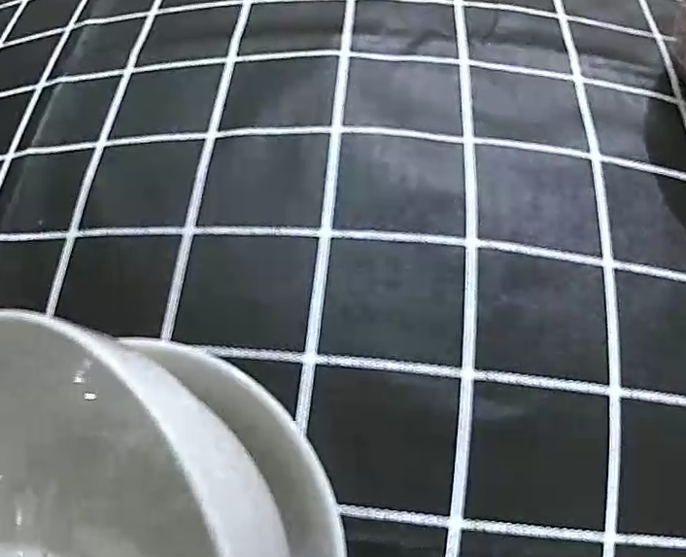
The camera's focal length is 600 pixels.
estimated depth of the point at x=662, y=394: 18 cm
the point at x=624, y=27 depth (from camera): 26 cm
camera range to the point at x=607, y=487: 16 cm
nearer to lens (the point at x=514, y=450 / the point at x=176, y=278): the point at x=514, y=450
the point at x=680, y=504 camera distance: 16 cm
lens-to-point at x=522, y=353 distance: 19 cm
